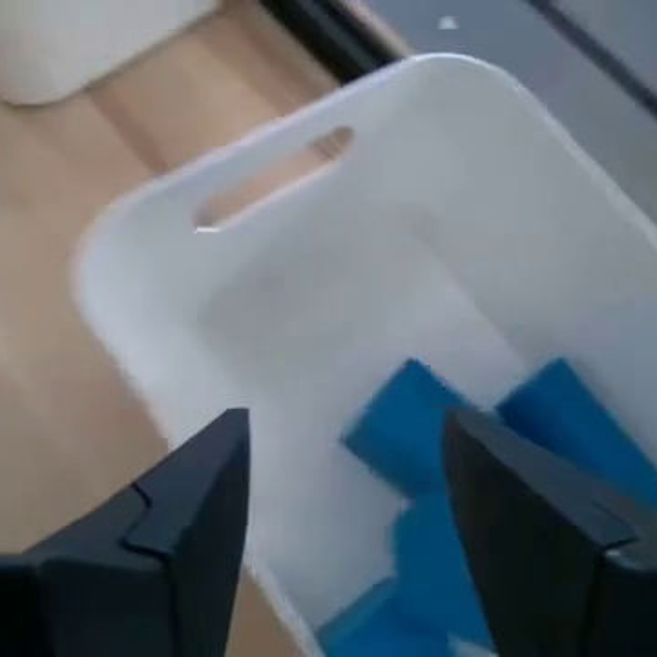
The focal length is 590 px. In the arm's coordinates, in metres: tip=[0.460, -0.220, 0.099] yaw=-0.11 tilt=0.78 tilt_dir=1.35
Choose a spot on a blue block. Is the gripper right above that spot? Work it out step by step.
Blue block: at (550, 411)
Going straight down, the gripper lands at: (294, 502)
Gap right in the image ≈ 0.084 m
Gap up in the image ≈ 0.027 m
Image right, in the arm's axes = (cos(yaw), sin(yaw)) = (cos(-0.11), sin(-0.11)) = (0.994, -0.110)
Image up, in the arm's axes = (-sin(yaw), cos(yaw)) = (0.110, 0.994)
Move = gap right × image right + gap up × image up = 0.084 × (0.994, -0.110) + 0.027 × (0.110, 0.994) = (0.086, 0.018) m
Target = tip + move = (0.460, -0.220) + (0.086, 0.018) = (0.546, -0.202) m
Distance to move = √(0.086² + 0.018²) = 0.088 m
Lined up (within 0.02 m)? 0.088 ≥ 0.02, so no
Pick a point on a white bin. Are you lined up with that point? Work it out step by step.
White bin: at (460, 254)
Going straight down, the gripper lands at: (294, 502)
Gap right in the image ≈ 0.065 m
Gap up in the image ≈ 0.095 m
Image right, in the arm's axes = (cos(yaw), sin(yaw)) = (cos(-0.11), sin(-0.11)) = (0.994, -0.110)
Image up, in the arm's axes = (-sin(yaw), cos(yaw)) = (0.110, 0.994)
Move = gap right × image right + gap up × image up = 0.065 × (0.994, -0.110) + 0.095 × (0.110, 0.994) = (0.075, 0.087) m
Target = tip + move = (0.460, -0.220) + (0.075, 0.087) = (0.535, -0.133) m
Distance to move = √(0.075² + 0.087²) = 0.115 m
Lined up (within 0.02 m)? 0.115 ≥ 0.02, so no
